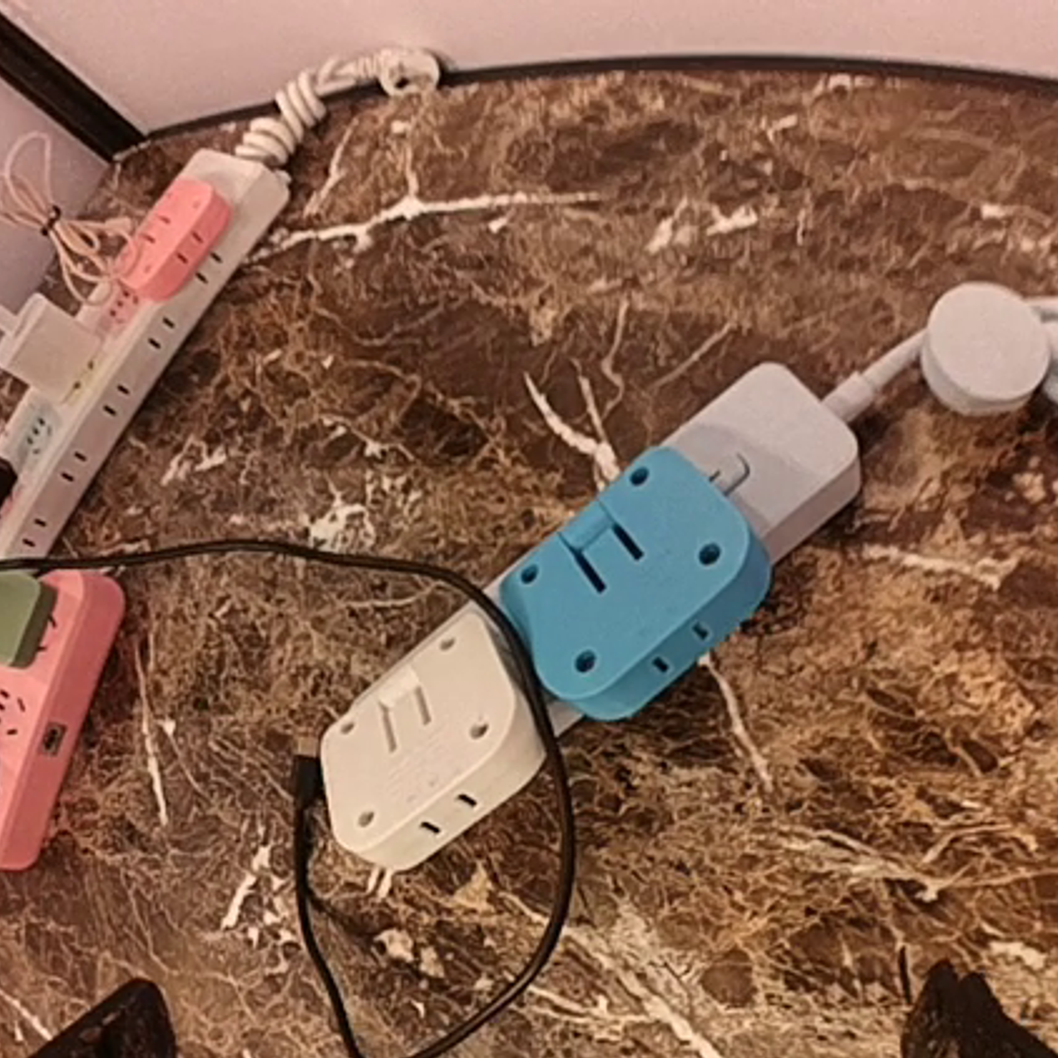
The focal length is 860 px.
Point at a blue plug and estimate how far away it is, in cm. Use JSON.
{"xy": [618, 602], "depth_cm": 21.3}
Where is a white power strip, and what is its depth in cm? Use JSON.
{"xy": [434, 745], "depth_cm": 21.7}
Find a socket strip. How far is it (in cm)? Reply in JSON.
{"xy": [61, 445], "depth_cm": 39.3}
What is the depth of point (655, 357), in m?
0.29
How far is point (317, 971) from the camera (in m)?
0.28
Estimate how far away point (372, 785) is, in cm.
22.2
